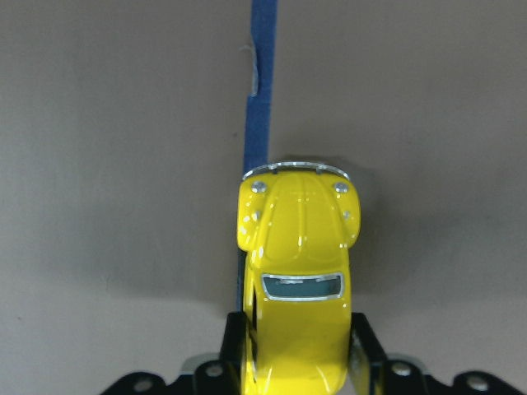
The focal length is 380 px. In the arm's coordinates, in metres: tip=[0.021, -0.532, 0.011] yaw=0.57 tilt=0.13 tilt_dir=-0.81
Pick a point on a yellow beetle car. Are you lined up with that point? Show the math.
Yellow beetle car: at (299, 280)
Spot straight below the gripper: (295, 335)
Offset right in the picture ≈ -0.002 m
Offset up in the picture ≈ 0.034 m
Picture right, in the arm's axes = (cos(yaw), sin(yaw)) = (cos(0.57), sin(0.57)) = (0.842, 0.540)
Picture up, in the arm's axes = (-sin(yaw), cos(yaw)) = (-0.540, 0.842)
Move = offset right × picture right + offset up × picture up = -0.002 × (0.842, 0.540) + 0.034 × (-0.540, 0.842) = (-0.020, 0.028) m
New position = tip + move = (0.021, -0.532) + (-0.020, 0.028) = (0.001, -0.504) m
Length of the move = √((-0.020)² + 0.028²) = 0.034 m
Lined up (within 0.02 m)? 0.034 ≥ 0.02, so no
